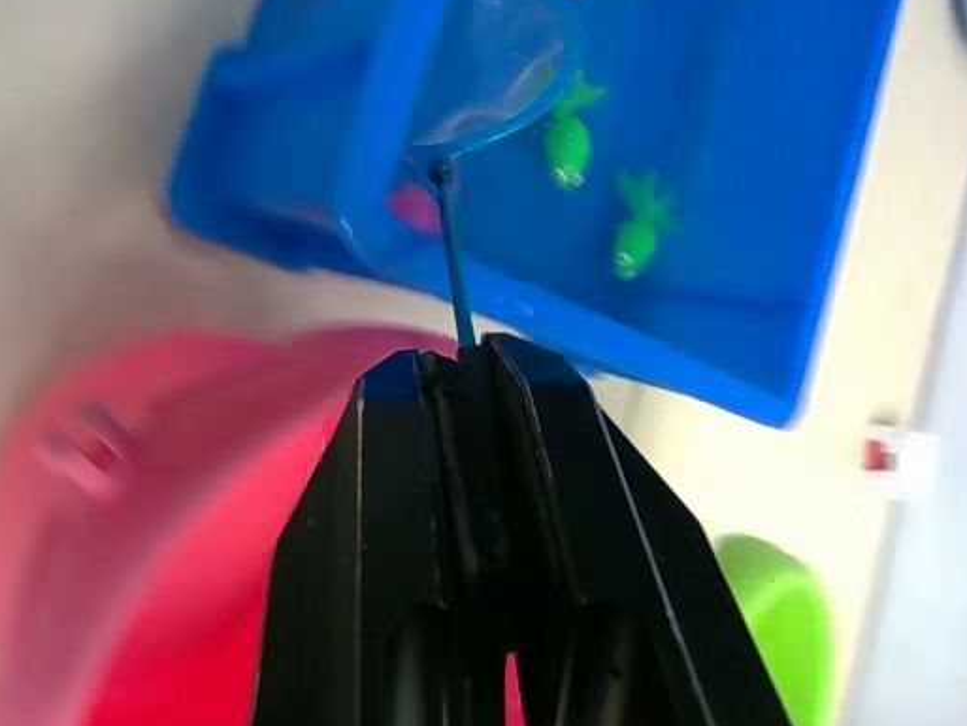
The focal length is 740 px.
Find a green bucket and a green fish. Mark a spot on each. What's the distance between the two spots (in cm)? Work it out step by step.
Green bucket: at (779, 593), depth ~ 30.3 cm
Green fish: at (636, 240), depth ~ 26.4 cm
Gap in the image plane ~ 15.9 cm
Depth gap = 30.3 - 26.4 = 3.9 cm
Straight-line distance = sqrt(gap in the image plane**2 + depth gap**2) = sqrt(15.9**2 + 3.9**2) = 16.4 cm
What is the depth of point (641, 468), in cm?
6.5
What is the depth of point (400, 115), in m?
0.117
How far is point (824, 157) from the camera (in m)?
0.238
